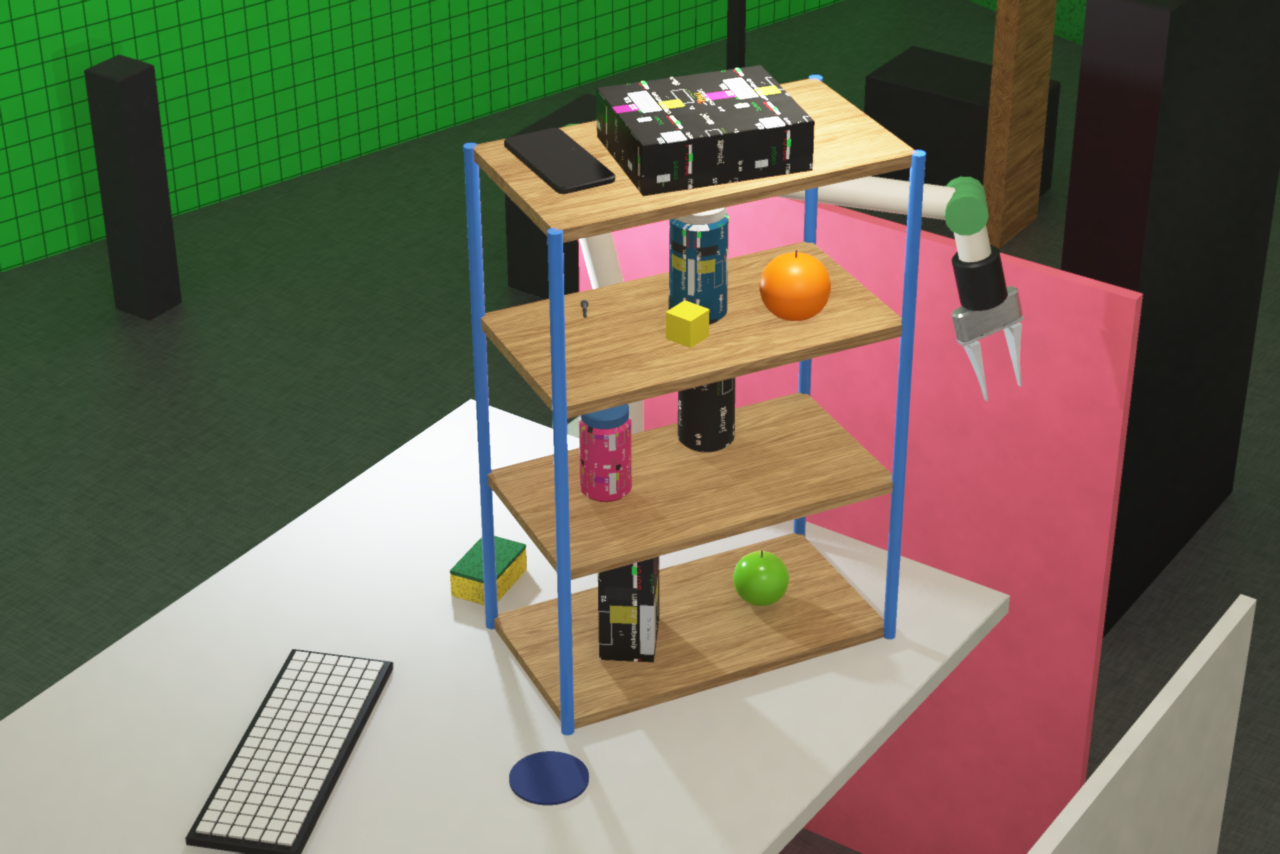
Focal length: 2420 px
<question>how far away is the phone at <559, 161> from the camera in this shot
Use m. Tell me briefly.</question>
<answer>Around 2.64 meters.</answer>
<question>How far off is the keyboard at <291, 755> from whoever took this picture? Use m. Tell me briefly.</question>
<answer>Looks like 2.79 meters.</answer>
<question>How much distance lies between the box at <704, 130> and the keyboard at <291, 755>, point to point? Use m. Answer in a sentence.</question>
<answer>My estimate is 0.87 meters.</answer>
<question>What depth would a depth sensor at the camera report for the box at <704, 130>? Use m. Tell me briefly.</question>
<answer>Close to 2.58 meters.</answer>
